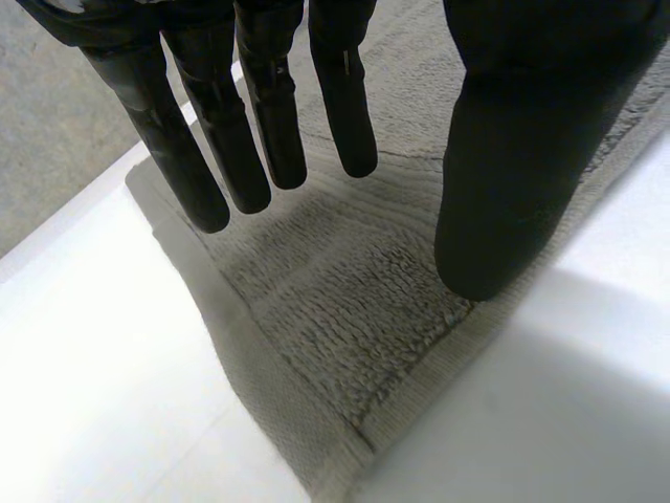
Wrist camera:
depth to point (86, 170):
549 mm
depth to point (123, 345):
193 mm
depth to point (98, 140):
547 mm
depth to point (107, 128):
548 mm
depth to point (111, 254):
281 mm
depth to point (26, 160):
512 mm
